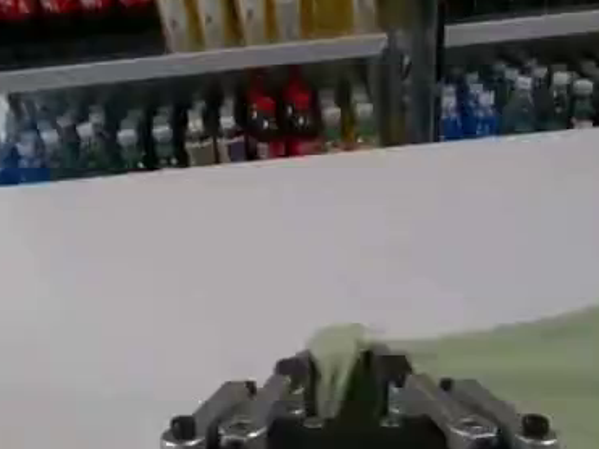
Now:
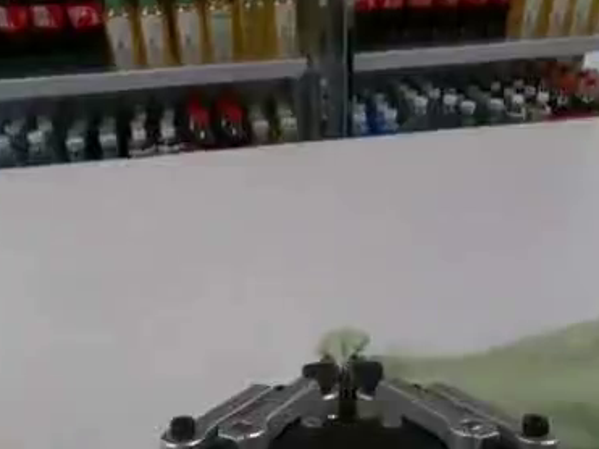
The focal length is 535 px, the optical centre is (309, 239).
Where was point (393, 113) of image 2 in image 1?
[489, 97]
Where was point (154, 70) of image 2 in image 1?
[212, 51]
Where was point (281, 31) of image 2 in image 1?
[358, 1]
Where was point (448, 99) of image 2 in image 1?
[557, 78]
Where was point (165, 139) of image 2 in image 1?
[224, 131]
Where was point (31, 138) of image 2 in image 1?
[81, 131]
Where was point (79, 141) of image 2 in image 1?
[132, 134]
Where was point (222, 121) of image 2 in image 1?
[287, 110]
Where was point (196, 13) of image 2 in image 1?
out of view
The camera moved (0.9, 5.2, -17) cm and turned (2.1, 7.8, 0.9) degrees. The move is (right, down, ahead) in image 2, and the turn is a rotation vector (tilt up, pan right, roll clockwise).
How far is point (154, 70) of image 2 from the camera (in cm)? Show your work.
Match in image 1: (212, 51)
Lens distortion: small
With the camera's turn undone = (212, 51) rotated by (-2.1, -7.8, -0.9) degrees = (133, 69)
Shift in x = 133 - 154 = -21 px
Pixels from centre = 133 - 309 = -176 px
Depth = (focal length * move right - pixels from centre * move ahead) / shift = (535 * 0.9 - (-176) * (-17)) / (-21) = (481.5 - 2992) / (-21) = -2510.5 / (-21) = 119.5 cm
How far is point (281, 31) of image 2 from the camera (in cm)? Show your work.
Match in image 1: (358, 1)
Lens distortion: small
With the camera's turn undone = (358, 1) rotated by (-2.1, -7.8, -0.9) degrees = (281, 25)
Shift in y = 25 - 31 = -6 px, too small to triangulate
Depth by eye ≈ 121.8 cm
